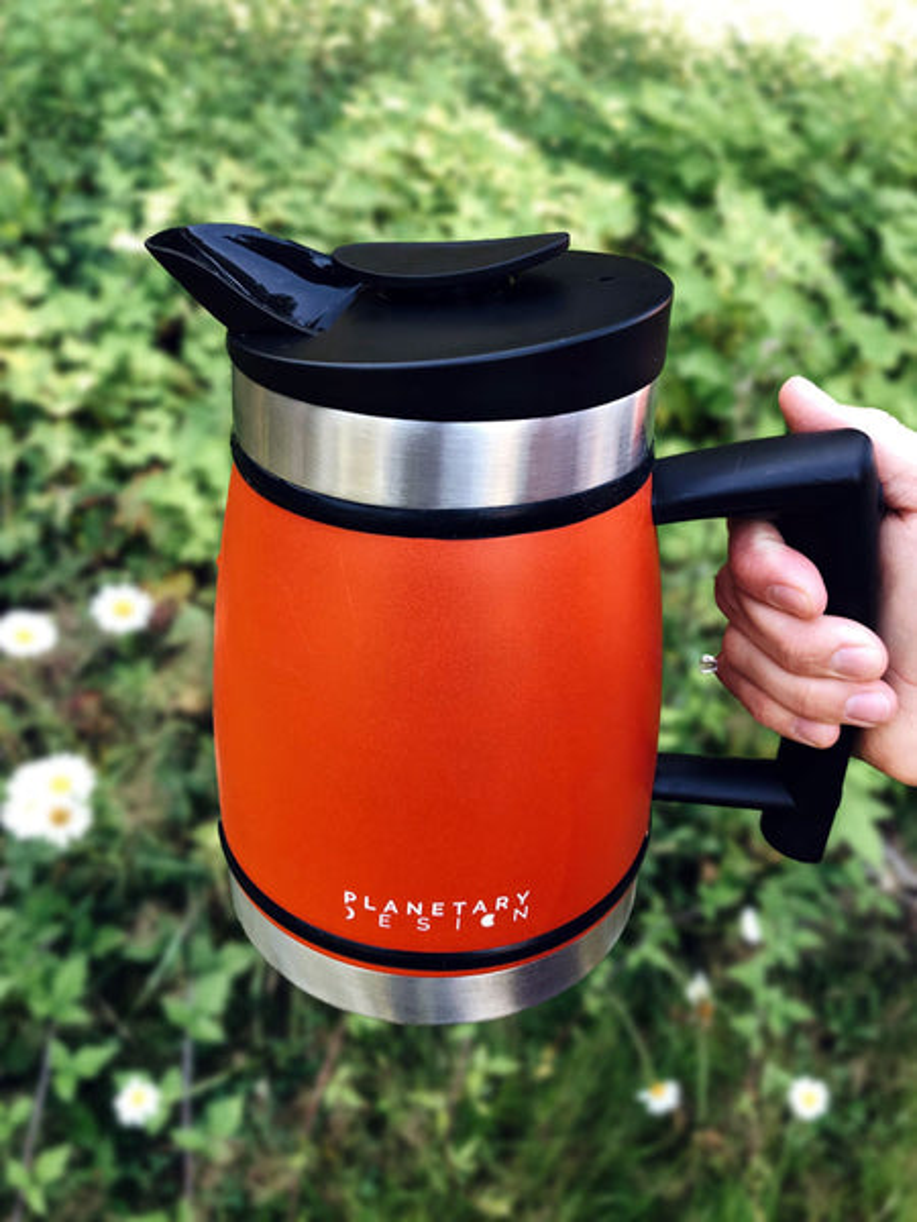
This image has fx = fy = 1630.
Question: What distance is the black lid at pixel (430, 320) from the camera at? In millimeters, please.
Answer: around 458 mm

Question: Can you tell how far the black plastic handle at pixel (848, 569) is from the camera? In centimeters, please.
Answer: around 50.0 cm

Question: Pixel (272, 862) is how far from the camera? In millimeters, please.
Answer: around 519 mm

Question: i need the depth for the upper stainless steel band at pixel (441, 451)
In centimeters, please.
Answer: around 44.8 cm

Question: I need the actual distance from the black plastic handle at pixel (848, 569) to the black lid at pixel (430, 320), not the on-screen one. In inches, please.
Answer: around 5.9 in

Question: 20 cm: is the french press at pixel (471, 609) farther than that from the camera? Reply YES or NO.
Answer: YES

